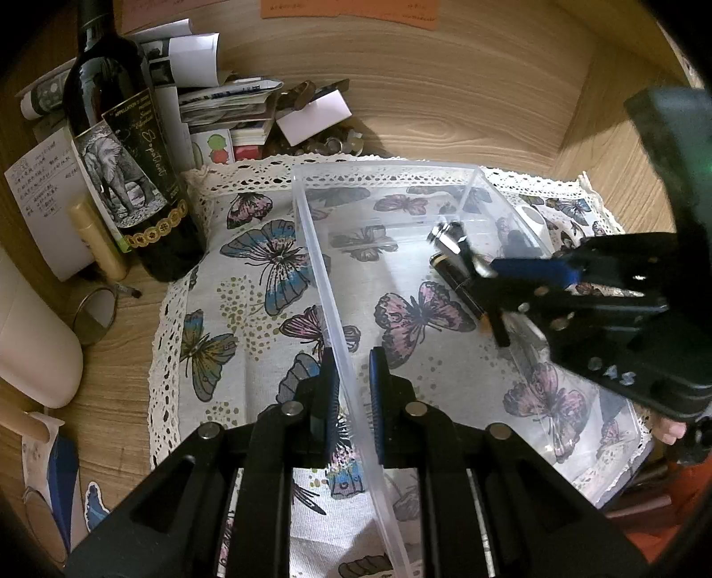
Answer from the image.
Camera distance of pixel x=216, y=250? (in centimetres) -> 22 cm.
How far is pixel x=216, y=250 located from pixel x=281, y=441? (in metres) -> 0.20 m.
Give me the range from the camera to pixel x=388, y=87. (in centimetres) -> 28 cm.
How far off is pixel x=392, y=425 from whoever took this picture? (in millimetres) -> 75 mm.
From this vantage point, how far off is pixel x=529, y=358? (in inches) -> 7 in.
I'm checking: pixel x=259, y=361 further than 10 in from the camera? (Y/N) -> N.
